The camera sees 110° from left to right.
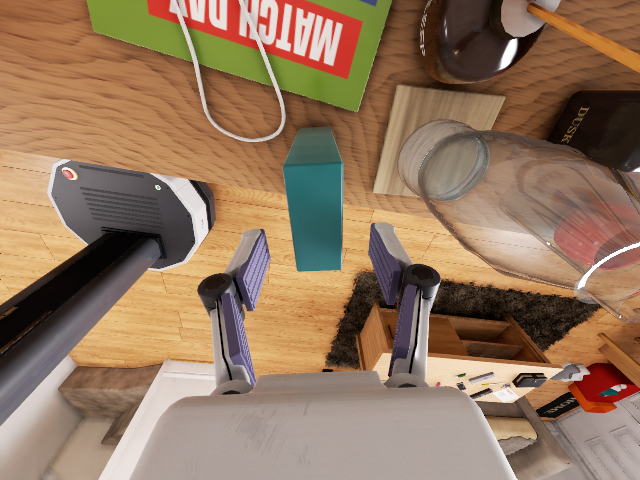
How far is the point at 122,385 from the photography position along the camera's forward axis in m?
1.941

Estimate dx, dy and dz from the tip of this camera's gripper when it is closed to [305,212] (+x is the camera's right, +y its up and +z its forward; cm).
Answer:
(-0.7, 2.2, -1.4)

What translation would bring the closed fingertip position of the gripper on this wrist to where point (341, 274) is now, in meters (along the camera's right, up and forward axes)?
(0.141, -0.218, 1.324)

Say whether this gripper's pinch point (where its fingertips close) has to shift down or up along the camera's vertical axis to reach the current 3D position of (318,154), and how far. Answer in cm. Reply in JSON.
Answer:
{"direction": "up", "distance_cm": 5.3}

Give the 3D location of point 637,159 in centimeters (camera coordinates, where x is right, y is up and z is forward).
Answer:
(22.2, 5.6, 15.7)

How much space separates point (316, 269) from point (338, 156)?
0.070 m

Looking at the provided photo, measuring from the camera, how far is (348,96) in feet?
0.631

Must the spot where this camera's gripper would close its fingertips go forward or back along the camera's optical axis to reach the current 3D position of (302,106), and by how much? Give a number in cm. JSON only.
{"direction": "forward", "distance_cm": 6.6}

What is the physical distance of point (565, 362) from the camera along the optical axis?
2.124m

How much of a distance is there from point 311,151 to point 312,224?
42 mm

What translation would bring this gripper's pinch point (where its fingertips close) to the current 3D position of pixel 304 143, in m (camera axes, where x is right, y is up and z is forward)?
(-0.009, 0.071, 0.013)

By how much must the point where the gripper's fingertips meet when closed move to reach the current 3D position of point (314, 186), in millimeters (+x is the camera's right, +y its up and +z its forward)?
(-2, 34, -22)

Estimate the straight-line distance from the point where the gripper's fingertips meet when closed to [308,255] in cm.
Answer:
0.7

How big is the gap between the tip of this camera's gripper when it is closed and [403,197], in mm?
160

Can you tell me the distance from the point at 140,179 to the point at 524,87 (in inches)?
42.14

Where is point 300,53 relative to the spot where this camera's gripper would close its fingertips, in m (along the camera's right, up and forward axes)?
(-0.014, 0.153, 0.040)

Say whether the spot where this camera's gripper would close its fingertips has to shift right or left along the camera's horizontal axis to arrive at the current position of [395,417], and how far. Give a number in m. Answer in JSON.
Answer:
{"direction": "right", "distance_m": 0.016}

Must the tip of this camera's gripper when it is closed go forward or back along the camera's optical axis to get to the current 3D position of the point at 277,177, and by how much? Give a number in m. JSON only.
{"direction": "forward", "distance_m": 0.102}

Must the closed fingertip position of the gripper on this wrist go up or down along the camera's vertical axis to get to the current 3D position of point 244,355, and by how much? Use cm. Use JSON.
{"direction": "down", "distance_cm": 3.2}

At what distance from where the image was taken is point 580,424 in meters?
2.692
